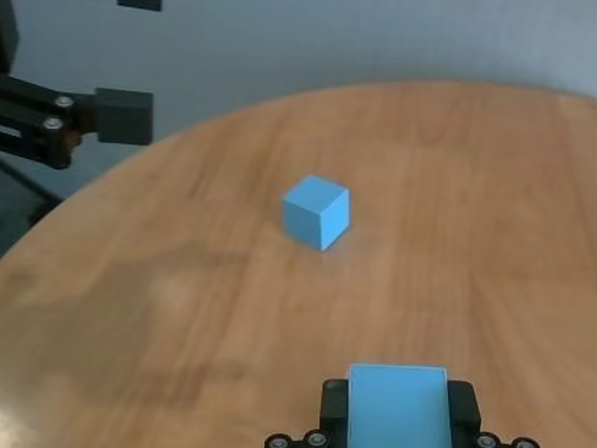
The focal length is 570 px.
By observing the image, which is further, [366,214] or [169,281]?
[366,214]

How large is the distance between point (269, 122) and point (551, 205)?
0.231m

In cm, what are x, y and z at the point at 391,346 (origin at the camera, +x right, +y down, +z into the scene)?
(4.9, 6.5, 29.8)

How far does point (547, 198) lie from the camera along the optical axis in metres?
0.382

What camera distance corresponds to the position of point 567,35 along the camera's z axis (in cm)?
47.2

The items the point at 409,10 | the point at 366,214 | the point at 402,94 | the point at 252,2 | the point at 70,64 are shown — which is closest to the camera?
the point at 366,214

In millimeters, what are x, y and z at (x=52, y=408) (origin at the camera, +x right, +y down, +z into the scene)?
(-118, 89, 283)

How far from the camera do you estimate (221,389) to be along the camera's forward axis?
285 mm

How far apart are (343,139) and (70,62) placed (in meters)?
0.825

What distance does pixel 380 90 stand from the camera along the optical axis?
0.509m

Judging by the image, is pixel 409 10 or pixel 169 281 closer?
pixel 169 281

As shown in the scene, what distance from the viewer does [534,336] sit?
29.5cm

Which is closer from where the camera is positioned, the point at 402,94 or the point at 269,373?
the point at 269,373

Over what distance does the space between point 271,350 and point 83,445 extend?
3.84 inches

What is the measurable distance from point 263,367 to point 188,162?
197 millimetres

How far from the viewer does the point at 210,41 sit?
2.612ft

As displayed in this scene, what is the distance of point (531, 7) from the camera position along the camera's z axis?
48.1 cm

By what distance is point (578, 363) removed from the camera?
0.918 ft

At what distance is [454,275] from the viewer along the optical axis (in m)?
0.333

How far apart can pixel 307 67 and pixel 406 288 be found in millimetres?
439

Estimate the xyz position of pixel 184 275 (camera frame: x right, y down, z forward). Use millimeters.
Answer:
(-67, 31, 347)

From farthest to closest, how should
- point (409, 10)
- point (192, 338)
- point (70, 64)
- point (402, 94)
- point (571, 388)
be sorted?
point (70, 64) → point (409, 10) → point (402, 94) → point (192, 338) → point (571, 388)

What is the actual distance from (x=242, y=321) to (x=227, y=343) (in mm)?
16
